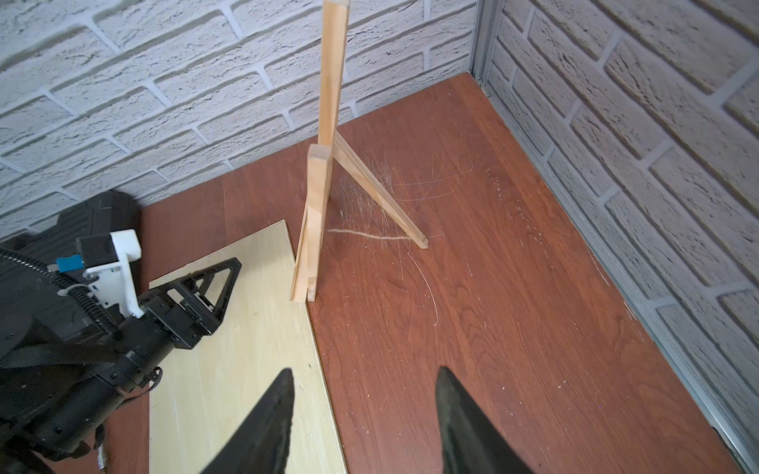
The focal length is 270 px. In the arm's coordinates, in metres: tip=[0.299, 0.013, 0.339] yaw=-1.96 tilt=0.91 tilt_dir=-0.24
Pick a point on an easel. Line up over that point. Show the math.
Easel: at (330, 147)
Spot straight below the gripper: (410, 368)
Offset right in the image ≈ -0.040 m
Offset up in the image ≈ 0.151 m
Image right, in the arm's axes = (cos(yaw), sin(yaw)) = (cos(-1.96), sin(-1.96)) = (-0.379, -0.925)
Image up, in the arm's axes = (-sin(yaw), cos(yaw)) = (0.925, -0.379)
Move = offset right * image right + offset up * image up = -0.040 * (-0.379, -0.925) + 0.151 * (0.925, -0.379) = (0.155, -0.020) m
New position = tip + move = (0.299, 0.013) + (0.155, -0.020) = (0.454, -0.007) m
Length of the move = sqrt(0.155^2 + (-0.020)^2) = 0.156 m
Lined up to begin with (within 0.02 m)? 0.156 >= 0.02, so no
